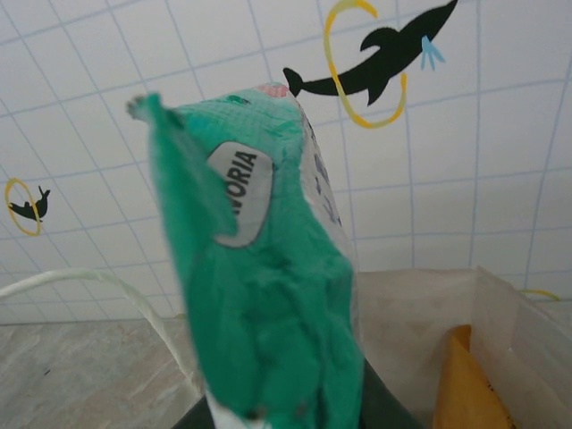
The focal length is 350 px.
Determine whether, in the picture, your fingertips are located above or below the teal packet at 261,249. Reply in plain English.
In the picture, the fingertips are below the teal packet at 261,249.
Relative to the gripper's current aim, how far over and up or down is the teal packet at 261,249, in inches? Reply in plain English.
I'd say 0.3 inches left and 1.5 inches up.
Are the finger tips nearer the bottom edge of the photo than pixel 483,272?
Yes.
